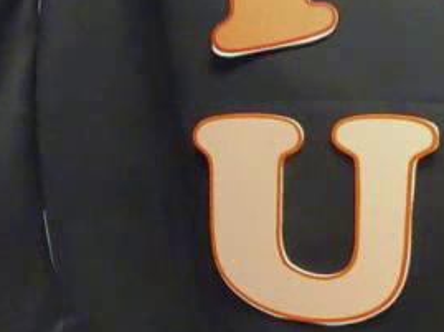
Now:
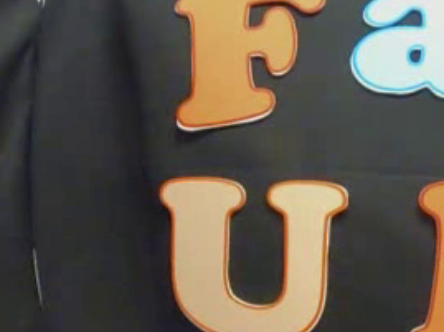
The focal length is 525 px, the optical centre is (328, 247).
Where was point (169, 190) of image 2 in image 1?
[205, 131]
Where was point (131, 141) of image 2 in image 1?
[156, 77]
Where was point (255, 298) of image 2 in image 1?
[317, 264]
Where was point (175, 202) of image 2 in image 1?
[214, 145]
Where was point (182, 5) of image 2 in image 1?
out of view
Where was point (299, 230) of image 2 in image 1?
[375, 178]
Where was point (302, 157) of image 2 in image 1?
[376, 88]
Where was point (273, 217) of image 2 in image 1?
[340, 161]
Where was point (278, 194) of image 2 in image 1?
[346, 132]
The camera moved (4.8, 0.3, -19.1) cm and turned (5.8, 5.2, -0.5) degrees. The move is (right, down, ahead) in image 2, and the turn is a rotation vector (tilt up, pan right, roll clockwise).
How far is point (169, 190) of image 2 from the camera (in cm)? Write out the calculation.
In image 1: (205, 131)
Lens distortion: too large to triangulate
Depth by eye ~ 90.4 cm
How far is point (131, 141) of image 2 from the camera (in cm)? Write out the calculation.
In image 1: (156, 77)
Lens distortion: too large to triangulate
Depth by eye ~ 92.8 cm
